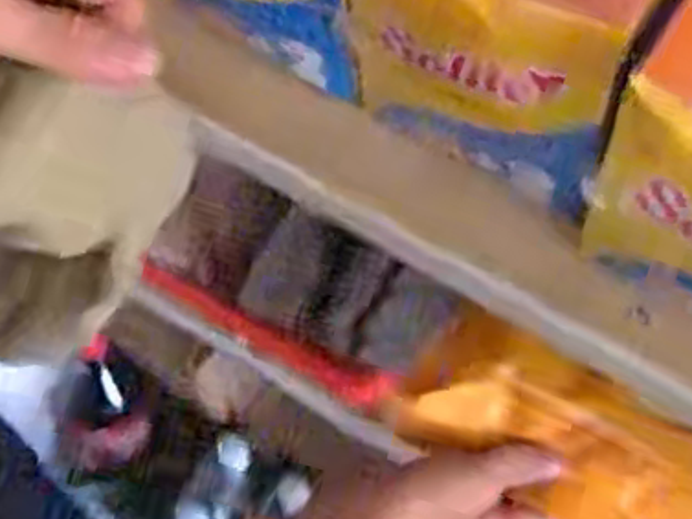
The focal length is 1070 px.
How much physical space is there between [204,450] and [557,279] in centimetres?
78.4

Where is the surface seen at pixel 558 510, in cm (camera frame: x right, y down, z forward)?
(11.1, 13.1, 55.2)

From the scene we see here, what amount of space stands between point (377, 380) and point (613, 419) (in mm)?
205

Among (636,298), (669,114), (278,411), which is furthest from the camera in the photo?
(278,411)

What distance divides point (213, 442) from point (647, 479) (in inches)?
25.77

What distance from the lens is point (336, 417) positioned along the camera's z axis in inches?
32.18

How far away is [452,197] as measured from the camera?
42.7 centimetres

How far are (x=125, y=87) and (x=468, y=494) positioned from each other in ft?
0.915

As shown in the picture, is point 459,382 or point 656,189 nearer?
point 656,189

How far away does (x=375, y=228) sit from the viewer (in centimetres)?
44.3

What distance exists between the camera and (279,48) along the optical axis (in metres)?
0.422

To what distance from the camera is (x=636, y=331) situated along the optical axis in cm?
40.1

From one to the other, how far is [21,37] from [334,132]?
0.442 ft

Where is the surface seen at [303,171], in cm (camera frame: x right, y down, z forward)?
(-1.7, -3.6, 44.4)

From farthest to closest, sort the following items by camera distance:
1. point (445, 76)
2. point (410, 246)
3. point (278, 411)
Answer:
point (278, 411)
point (410, 246)
point (445, 76)

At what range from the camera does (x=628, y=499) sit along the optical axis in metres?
0.549

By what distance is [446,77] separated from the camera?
0.359 metres

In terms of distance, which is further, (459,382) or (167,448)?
(167,448)

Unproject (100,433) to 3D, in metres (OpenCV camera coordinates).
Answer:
(-0.254, 0.181, 1.149)

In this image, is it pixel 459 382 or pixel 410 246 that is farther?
pixel 459 382

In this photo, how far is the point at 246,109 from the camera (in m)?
0.448

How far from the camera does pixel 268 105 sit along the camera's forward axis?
449 mm

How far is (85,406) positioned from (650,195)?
35.89 inches
